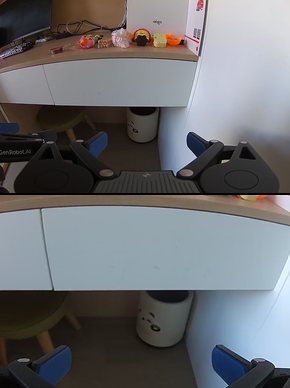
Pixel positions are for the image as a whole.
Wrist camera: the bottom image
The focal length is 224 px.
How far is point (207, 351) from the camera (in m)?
0.808
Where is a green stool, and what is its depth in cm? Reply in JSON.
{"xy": [24, 313], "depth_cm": 72.6}
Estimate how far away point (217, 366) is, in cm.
12.2
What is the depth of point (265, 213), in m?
0.330
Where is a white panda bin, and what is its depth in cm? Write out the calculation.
Position in the image: (163, 317)
Endpoints: (137, 314), (187, 320)
Span in pixels = sqrt((187 - 137)^2 + (320 - 314)^2) = 50 px
True span: about 22.3 cm
Distance = focal length * true span / span in pixels = 224 * 22.3 / 50 = 99.9 cm
